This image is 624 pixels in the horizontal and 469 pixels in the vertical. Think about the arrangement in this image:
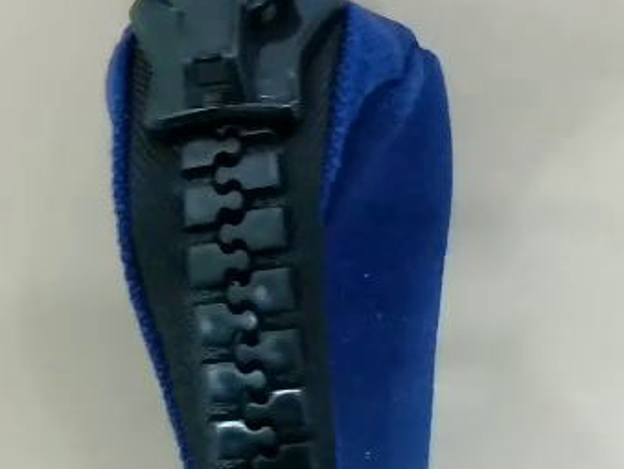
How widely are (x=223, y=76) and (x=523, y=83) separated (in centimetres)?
11.3

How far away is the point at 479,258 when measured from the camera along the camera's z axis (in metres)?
0.176

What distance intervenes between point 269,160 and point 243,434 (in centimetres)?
3.2

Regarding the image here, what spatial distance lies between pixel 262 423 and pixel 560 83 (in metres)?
0.131

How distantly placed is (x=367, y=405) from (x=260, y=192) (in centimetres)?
7.8

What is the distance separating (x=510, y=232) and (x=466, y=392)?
4.7 centimetres

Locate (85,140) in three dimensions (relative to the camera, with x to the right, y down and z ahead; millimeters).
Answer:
(-62, -27, 177)

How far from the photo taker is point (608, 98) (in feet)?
0.544

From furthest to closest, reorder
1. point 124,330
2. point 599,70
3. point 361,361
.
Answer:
point 124,330 → point 599,70 → point 361,361

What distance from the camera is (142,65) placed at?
0.272 feet

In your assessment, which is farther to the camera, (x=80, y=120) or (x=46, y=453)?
(x=46, y=453)

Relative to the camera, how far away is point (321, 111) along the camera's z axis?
8.3 cm

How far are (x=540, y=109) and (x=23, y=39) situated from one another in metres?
0.143

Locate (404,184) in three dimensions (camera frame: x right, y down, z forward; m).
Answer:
(0.019, -0.010, 0.135)

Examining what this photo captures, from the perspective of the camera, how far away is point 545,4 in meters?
0.163

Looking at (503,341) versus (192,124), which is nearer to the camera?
(192,124)

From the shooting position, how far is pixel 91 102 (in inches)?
6.89

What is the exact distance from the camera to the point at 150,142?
79mm

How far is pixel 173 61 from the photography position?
0.263ft

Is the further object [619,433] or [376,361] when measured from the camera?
[619,433]

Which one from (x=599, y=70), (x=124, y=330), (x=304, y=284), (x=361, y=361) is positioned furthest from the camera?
(x=124, y=330)

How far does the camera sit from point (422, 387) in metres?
0.147

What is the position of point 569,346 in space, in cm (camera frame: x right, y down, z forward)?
(7.4, 3.1, 17.9)
